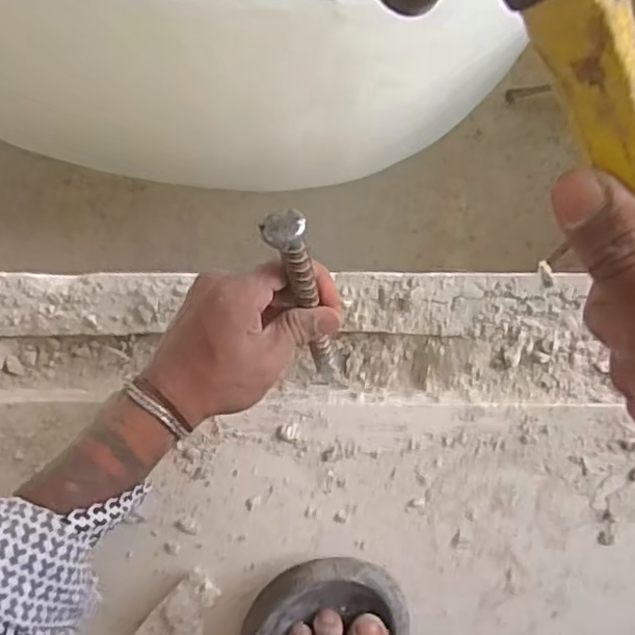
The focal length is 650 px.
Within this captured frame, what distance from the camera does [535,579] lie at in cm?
49.5

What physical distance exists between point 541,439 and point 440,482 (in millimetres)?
84

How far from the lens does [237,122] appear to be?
1.732m

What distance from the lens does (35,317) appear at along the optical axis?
20.87 inches

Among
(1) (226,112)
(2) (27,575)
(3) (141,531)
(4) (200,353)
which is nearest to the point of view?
(2) (27,575)

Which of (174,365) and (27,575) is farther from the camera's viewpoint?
(174,365)

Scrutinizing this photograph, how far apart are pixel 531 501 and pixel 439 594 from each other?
9.9 centimetres

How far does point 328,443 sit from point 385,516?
69 mm

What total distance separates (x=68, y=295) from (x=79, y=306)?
0.042 ft

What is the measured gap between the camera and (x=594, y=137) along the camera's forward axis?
20.2cm

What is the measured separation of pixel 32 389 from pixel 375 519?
302mm

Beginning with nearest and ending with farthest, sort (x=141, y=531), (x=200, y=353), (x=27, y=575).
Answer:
1. (x=27, y=575)
2. (x=200, y=353)
3. (x=141, y=531)

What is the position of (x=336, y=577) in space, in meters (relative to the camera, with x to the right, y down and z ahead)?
(0.013, 0.181, 0.460)

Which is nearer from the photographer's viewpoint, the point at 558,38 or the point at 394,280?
the point at 558,38

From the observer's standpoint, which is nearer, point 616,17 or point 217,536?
point 616,17

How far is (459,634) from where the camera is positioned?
0.497 m

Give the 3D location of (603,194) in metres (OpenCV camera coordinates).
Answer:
(0.089, -0.038, 0.202)

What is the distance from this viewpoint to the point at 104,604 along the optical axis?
49.2 centimetres

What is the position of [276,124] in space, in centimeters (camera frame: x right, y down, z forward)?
(-10.8, -51.2, 169.6)

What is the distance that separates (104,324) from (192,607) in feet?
0.749

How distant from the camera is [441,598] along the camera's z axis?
19.58 inches

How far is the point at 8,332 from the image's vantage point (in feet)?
1.750

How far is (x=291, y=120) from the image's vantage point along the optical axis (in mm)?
1671
